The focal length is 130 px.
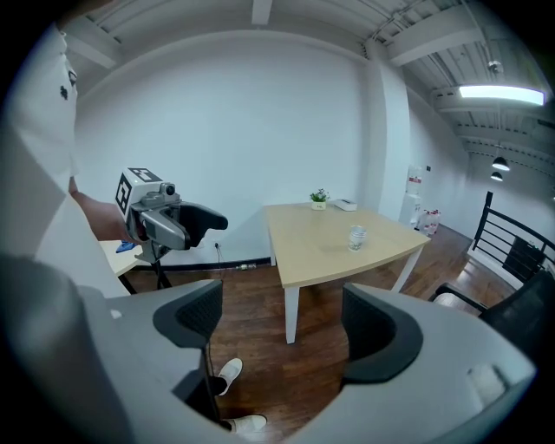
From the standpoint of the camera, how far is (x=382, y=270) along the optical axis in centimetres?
131.8

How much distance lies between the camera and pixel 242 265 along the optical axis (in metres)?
1.495

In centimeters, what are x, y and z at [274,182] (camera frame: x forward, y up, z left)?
(121.5, 36.5, 3.8)

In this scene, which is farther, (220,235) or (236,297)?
(220,235)

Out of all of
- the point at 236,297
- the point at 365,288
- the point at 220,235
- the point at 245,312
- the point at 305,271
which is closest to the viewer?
the point at 365,288

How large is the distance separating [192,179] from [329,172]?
4.443ft

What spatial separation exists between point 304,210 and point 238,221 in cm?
67.7

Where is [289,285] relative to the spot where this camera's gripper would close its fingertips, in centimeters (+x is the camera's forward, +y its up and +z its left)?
(31.4, -16.9, -4.4)

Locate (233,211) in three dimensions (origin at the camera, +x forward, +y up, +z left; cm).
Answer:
(126.0, 9.7, 44.5)

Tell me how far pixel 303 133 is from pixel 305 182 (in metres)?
0.474

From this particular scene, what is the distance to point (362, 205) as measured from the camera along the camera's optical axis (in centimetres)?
144.1

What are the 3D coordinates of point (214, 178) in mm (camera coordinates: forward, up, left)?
(1119, 398, 595)

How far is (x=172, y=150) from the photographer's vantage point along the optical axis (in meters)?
0.951

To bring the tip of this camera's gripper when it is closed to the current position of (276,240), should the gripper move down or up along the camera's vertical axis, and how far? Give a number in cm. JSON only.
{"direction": "down", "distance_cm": 5.0}

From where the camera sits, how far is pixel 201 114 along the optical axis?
88.4 centimetres

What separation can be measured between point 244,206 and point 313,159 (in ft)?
2.666

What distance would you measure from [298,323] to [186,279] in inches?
52.19

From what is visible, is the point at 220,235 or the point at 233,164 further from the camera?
the point at 220,235

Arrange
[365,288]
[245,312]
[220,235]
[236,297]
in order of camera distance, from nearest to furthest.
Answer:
[365,288], [245,312], [236,297], [220,235]

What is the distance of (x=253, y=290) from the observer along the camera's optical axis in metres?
1.230

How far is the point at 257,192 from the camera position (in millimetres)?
1228

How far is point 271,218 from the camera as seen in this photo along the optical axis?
0.982 m

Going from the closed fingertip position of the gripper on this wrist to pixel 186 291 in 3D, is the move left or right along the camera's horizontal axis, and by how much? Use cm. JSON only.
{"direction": "left", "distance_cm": 4.1}

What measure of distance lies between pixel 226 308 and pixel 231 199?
103.5 cm

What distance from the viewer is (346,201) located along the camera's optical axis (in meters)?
1.162

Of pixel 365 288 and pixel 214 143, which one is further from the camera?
pixel 214 143

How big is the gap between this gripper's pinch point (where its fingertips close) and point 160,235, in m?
0.131
